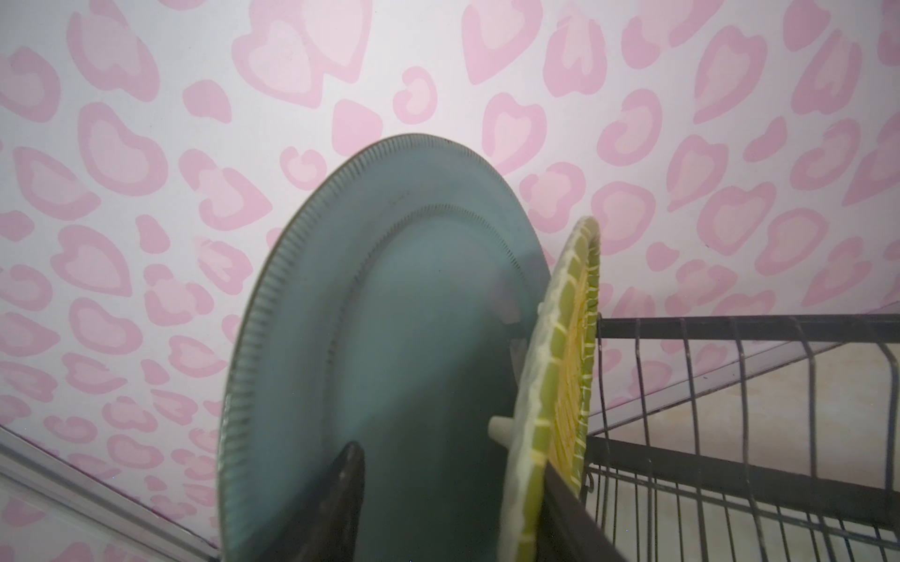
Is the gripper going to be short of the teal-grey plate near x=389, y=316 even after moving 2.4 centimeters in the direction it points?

yep

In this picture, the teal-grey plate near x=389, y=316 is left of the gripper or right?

Left, as far as I can tell.

